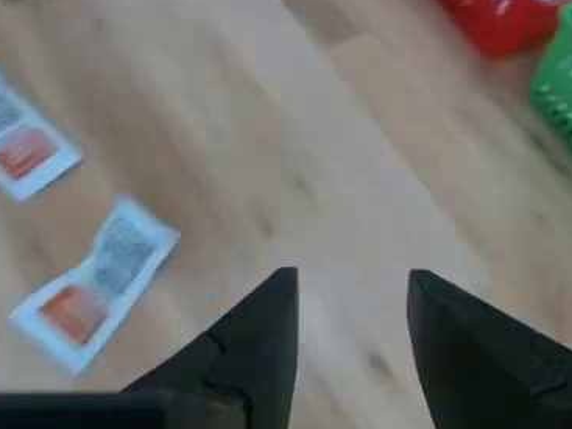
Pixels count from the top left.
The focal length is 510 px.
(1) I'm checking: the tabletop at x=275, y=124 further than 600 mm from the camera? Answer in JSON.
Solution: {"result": false}
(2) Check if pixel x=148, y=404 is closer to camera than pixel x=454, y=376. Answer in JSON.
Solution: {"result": true}
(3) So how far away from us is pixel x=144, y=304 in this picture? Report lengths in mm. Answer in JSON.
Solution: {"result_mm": 198}
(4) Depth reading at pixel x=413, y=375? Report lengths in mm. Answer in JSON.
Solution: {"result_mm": 208}
